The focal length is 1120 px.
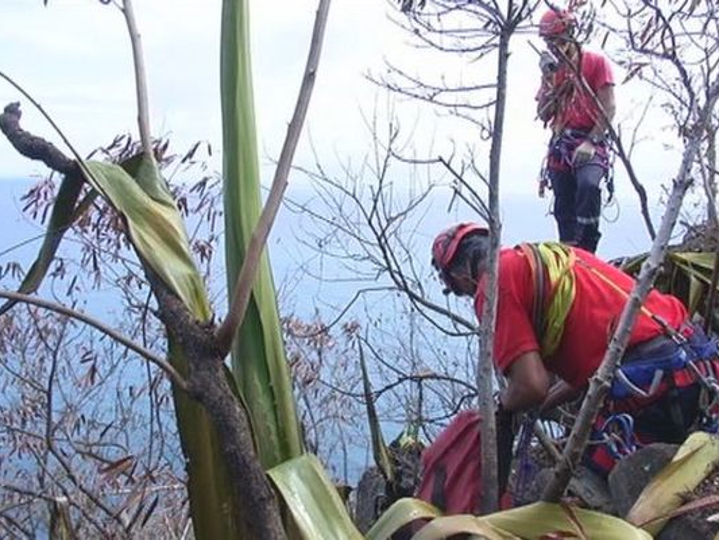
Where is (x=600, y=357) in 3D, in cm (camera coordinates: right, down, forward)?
(64, 23, 295)

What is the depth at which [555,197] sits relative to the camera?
5.08 meters

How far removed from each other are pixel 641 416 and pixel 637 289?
117cm

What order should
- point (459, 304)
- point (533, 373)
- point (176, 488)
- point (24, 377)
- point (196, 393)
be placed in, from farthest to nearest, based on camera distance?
point (24, 377) > point (459, 304) > point (176, 488) > point (533, 373) > point (196, 393)

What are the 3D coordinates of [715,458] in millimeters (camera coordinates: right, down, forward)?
(711, 376, 2232)

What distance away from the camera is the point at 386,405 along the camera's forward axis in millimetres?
5903

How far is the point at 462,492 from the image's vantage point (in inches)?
95.2

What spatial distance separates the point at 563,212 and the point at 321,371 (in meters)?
2.46

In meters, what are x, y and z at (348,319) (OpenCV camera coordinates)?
(-0.07, 0.31, 7.05)

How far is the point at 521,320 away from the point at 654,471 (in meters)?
0.62

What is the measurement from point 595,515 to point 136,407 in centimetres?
613

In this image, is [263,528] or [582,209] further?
[582,209]

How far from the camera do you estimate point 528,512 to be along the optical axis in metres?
1.89

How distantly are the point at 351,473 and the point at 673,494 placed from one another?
438cm

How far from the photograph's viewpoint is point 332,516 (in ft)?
5.45

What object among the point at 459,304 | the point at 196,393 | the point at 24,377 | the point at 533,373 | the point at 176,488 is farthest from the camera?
the point at 24,377

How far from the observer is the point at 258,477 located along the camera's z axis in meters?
1.61

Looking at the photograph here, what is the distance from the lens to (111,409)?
755 cm

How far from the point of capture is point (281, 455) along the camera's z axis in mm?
1776

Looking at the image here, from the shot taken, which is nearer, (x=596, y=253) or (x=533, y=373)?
(x=533, y=373)

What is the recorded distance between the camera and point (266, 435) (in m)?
1.77

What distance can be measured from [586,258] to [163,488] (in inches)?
60.5

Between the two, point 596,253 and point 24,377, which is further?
point 24,377
